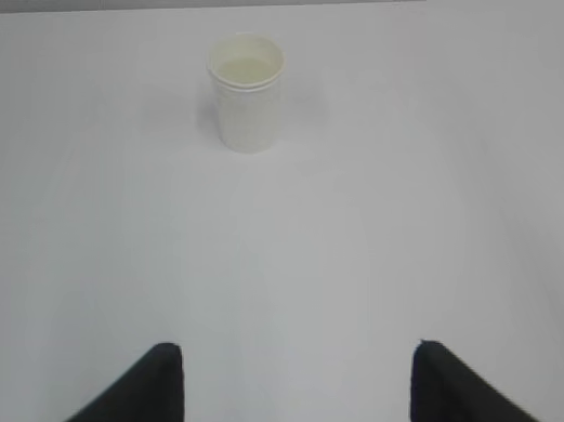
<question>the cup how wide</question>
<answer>Approximately 2.1 in.</answer>
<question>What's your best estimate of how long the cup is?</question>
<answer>Approximately 4.1 in.</answer>
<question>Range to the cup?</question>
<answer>Approximately 17.4 in.</answer>
